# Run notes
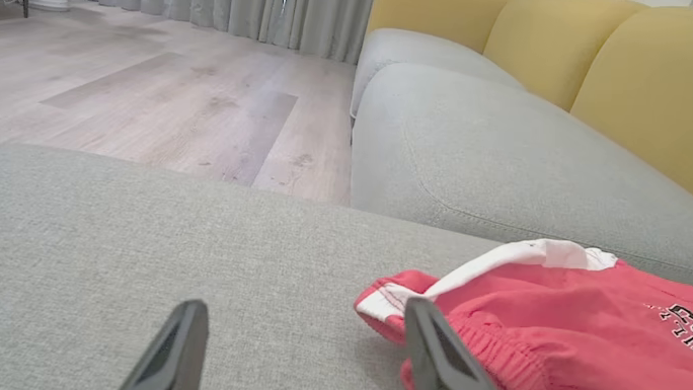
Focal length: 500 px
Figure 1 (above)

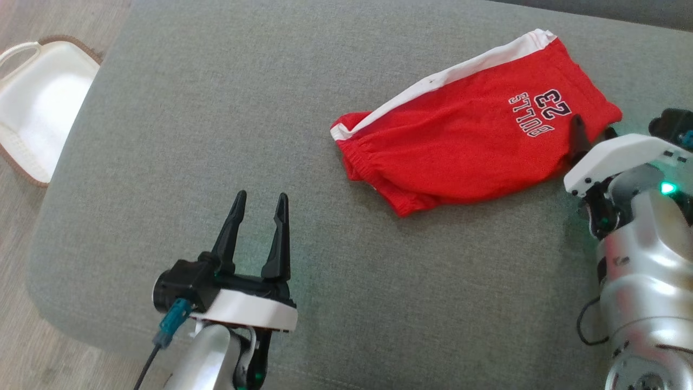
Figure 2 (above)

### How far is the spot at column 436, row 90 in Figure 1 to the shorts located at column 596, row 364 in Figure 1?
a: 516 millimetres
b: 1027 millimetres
b

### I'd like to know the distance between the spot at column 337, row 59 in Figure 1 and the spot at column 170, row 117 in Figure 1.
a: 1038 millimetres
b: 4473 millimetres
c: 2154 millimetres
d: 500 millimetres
c

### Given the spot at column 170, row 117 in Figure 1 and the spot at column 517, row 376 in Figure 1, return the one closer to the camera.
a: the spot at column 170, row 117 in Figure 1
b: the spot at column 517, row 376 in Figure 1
b

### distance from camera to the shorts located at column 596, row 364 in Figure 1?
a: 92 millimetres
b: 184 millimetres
b

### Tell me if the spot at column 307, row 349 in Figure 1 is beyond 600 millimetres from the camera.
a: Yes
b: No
b

